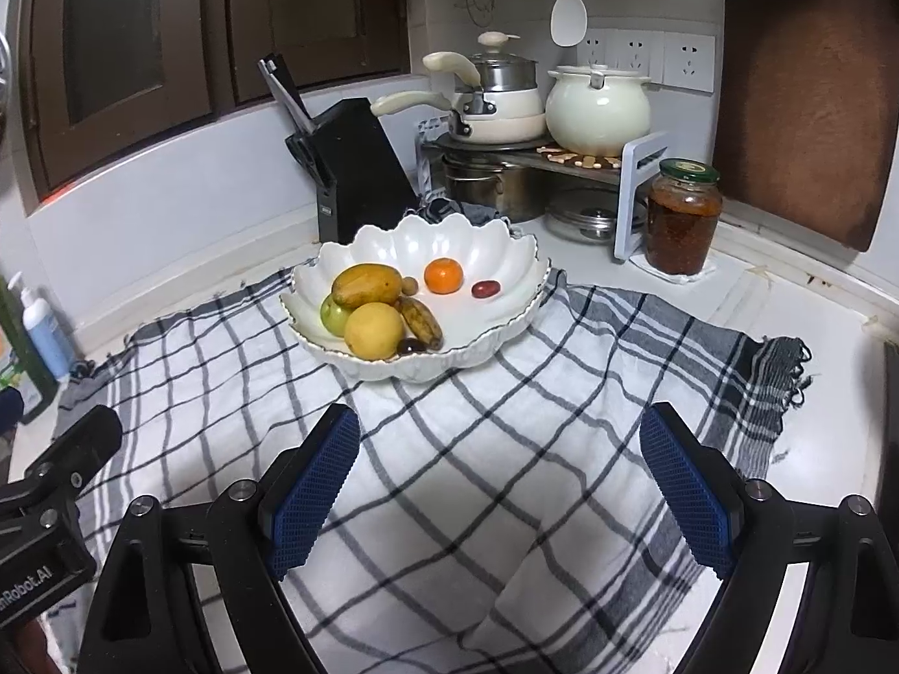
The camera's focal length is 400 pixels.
Input: What's farther from the viewpoint: the mango at pixel [367, 283] or the black knife block at pixel [364, 168]?
Output: black knife block
Input: Which sits closer to the camera, the wooden board at pixel [811, 90] or the checked cloth at pixel [468, 466], in this frame?
Output: checked cloth
Input: What is the maximum extent of the mango at pixel [367, 283] in cm? No need to be exact. Leave out the unit.
Output: 7
Input: Which is closer: the banana at pixel [422, 319], the rack at pixel [566, 161]?
Output: banana
Input: Need to know the nearer one: the white scalloped bowl at pixel [494, 245] or the green apple at pixel [333, 313].
Output: green apple
Input: Estimate the camera's range to the brown jar at pixel [683, 216]. I need it in cm. No need to be exact. Leave out the unit.
Output: 46
